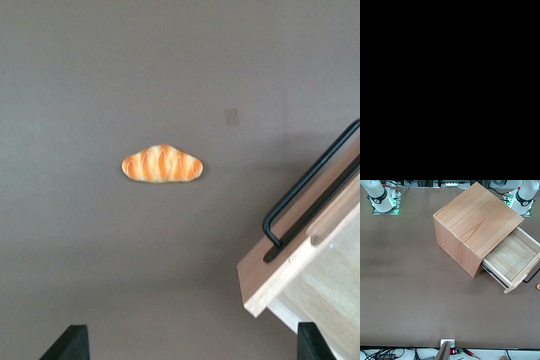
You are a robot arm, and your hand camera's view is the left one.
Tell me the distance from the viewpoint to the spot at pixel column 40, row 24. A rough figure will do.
65 cm
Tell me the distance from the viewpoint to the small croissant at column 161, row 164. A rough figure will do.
61 cm
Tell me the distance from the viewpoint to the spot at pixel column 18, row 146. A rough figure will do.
66 cm
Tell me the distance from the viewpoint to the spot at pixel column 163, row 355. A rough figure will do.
65 cm
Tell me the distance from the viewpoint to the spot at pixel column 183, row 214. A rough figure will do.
63 cm
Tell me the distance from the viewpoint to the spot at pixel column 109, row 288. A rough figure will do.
65 cm
